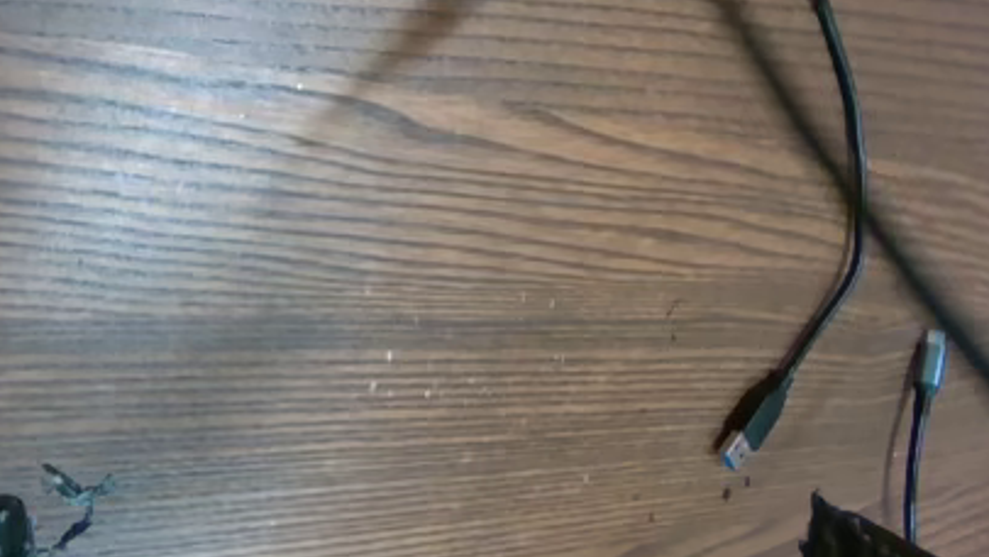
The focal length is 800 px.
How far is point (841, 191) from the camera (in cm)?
35.1
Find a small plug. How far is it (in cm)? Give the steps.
Pixel: (760, 406)
Edges: (725, 462), (783, 369)
Span in the image = √((783 - 725)² + (462 - 369)²) = 110 px
Actual span ≈ 4.8 cm
Distance from the camera = focal length × actual span / span in the image = 800 × 4.8 / 110 = 34.9 cm
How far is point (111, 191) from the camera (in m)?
0.21
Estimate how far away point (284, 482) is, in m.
0.24
